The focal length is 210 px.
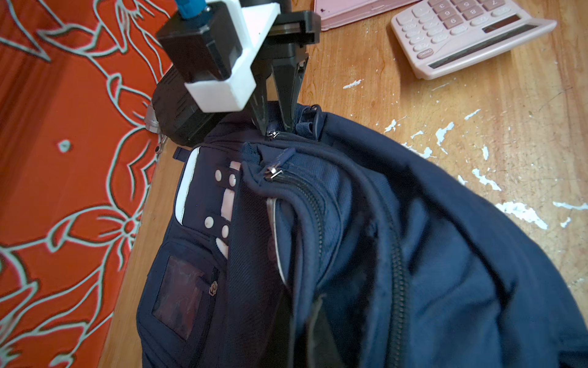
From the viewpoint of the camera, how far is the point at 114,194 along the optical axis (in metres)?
0.42

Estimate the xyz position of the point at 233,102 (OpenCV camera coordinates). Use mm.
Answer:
(-38, -41, 120)

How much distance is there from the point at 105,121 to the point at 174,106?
15.8cm

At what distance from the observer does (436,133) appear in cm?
25.8

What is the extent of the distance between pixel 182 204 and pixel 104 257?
0.25m

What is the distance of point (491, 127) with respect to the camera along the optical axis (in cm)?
23.8

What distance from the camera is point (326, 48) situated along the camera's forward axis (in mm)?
357

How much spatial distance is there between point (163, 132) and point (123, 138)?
0.14m

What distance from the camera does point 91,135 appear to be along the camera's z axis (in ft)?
1.25

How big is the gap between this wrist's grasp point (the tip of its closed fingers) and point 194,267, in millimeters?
245

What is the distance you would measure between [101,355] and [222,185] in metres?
0.41

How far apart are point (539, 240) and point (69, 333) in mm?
684

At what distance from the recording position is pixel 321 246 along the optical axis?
0.329 ft

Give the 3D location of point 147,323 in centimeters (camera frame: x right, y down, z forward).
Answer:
(-21.6, 19.4, 29.4)

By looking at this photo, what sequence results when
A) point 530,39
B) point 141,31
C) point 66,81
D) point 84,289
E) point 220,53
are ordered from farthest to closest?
1. point 141,31
2. point 84,289
3. point 66,81
4. point 530,39
5. point 220,53

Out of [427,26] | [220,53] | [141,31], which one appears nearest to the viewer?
[220,53]

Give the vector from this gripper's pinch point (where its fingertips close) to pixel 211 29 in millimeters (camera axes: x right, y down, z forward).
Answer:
(-41, -116, 4)

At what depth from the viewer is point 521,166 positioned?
21.9cm

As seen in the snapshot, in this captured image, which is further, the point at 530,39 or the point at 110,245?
the point at 110,245

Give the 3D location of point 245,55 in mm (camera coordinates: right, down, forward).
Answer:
(-31, -67, 121)

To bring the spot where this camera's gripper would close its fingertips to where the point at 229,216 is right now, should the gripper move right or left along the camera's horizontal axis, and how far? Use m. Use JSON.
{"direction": "left", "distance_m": 0.084}

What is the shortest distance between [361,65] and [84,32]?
0.49 metres

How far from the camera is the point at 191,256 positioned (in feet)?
0.95

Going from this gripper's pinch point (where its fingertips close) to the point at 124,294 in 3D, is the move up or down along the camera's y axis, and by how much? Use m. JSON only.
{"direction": "down", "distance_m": 0.160}

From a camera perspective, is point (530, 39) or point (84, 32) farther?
point (84, 32)

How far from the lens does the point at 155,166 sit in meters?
0.48

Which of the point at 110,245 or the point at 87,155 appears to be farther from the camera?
the point at 110,245
